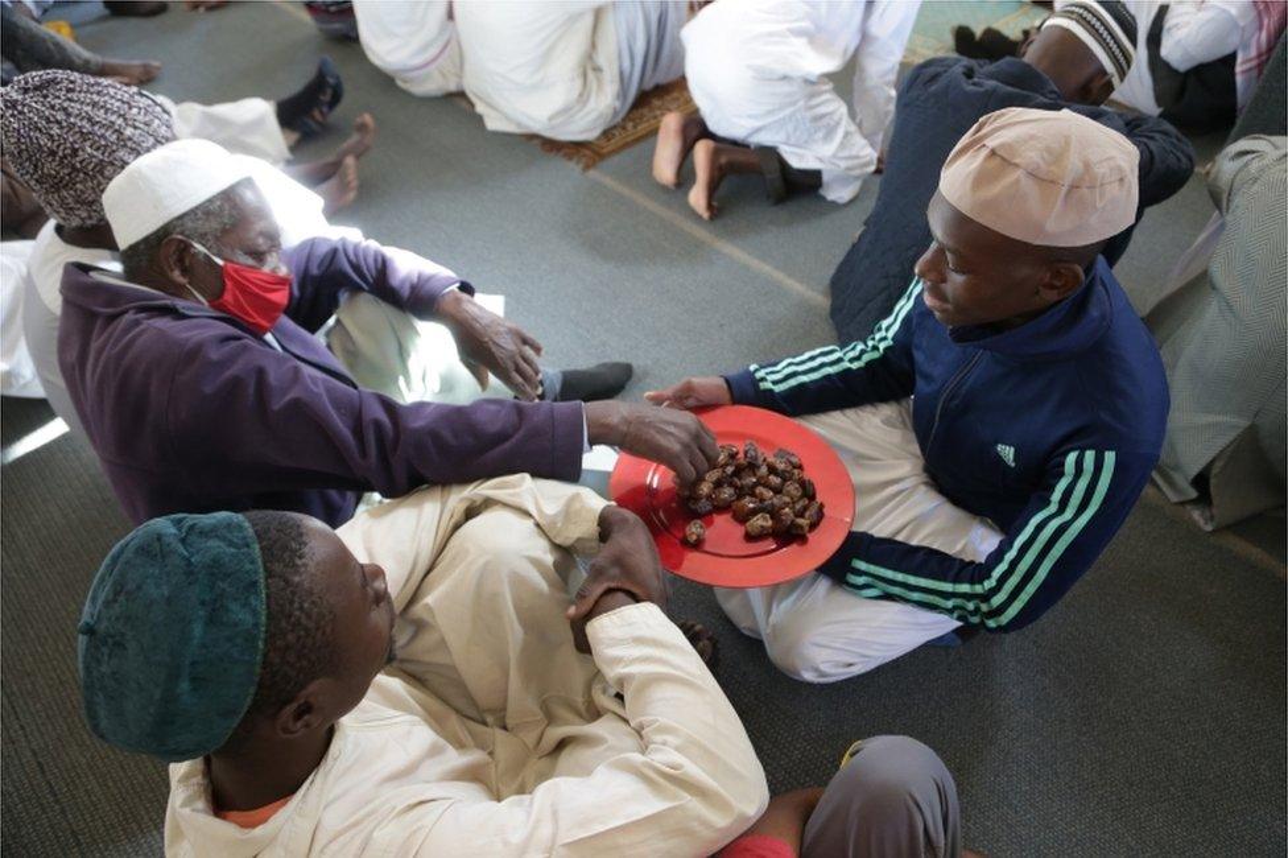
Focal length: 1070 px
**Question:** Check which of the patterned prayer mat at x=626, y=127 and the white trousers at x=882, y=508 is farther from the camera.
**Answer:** I'd go with the patterned prayer mat.

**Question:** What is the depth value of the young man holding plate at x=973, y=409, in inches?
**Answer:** That's 55.1in.

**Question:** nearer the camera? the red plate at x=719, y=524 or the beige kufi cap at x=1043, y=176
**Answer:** It's the beige kufi cap.

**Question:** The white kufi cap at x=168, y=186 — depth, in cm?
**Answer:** It's 130.0cm away.

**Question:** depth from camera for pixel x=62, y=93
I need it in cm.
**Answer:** That's 137.3cm.

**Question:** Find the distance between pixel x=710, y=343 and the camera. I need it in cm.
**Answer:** Maybe 215.3cm.

